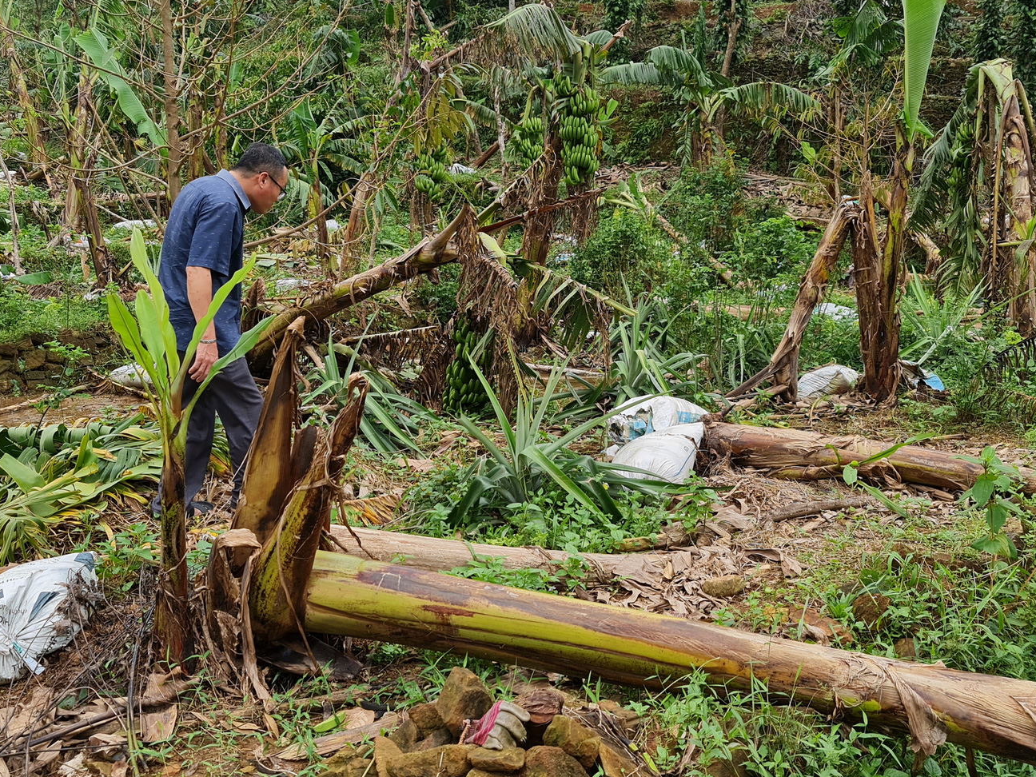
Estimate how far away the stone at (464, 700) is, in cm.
244.7
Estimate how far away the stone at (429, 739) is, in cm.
241.8
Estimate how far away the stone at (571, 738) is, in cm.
233.2
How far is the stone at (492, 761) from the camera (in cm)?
225.8
